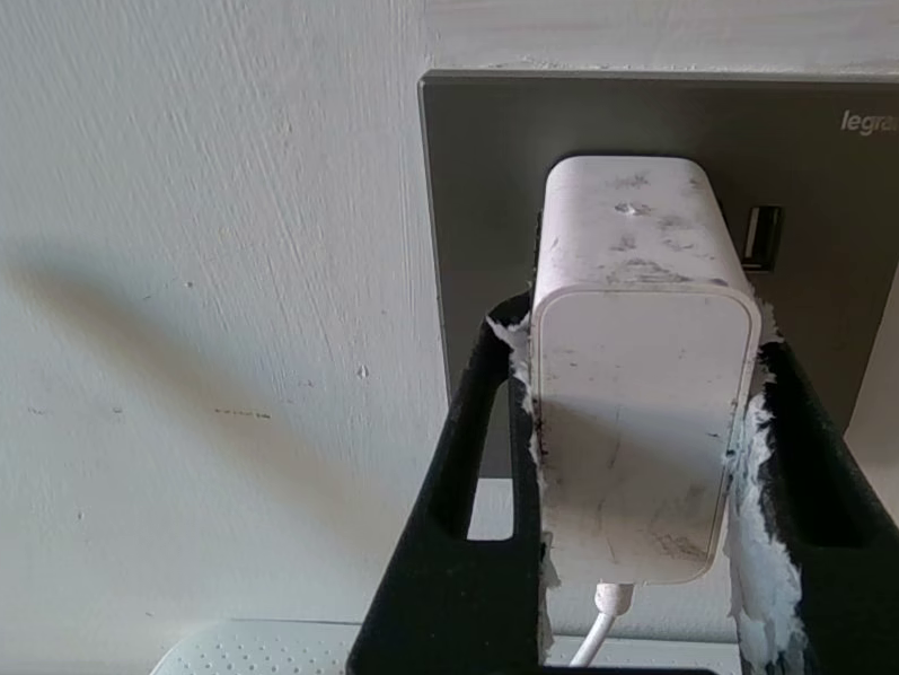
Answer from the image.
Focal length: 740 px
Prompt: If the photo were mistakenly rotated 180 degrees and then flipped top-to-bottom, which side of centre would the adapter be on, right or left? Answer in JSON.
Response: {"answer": "left"}

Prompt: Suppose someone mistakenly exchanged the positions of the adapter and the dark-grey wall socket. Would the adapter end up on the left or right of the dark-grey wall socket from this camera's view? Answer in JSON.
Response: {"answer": "right"}

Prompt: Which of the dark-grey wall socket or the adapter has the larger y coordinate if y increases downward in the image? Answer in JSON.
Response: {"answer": "the adapter"}

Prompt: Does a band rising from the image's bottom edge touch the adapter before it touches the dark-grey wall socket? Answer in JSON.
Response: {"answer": "yes"}

